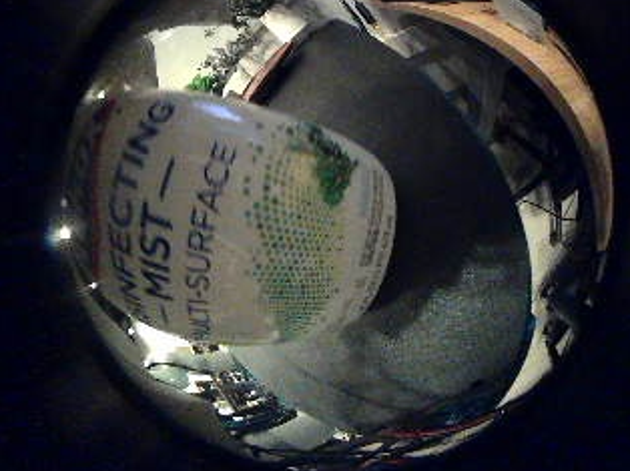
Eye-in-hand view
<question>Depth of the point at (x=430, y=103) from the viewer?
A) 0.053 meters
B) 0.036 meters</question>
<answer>A)</answer>
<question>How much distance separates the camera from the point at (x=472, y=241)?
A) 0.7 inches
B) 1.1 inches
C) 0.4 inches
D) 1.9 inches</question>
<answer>D)</answer>
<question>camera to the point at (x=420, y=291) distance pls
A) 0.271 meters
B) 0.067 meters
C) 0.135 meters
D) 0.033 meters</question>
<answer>B)</answer>
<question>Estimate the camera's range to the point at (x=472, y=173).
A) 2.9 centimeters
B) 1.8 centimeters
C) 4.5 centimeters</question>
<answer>C)</answer>
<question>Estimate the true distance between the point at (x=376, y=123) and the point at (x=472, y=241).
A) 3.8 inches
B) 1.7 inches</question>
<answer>A)</answer>
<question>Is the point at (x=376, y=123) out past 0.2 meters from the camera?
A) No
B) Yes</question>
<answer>A)</answer>
